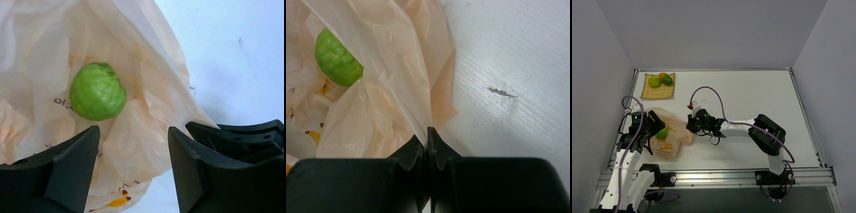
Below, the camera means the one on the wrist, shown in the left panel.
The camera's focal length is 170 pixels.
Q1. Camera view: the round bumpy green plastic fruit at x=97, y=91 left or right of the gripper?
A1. Left.

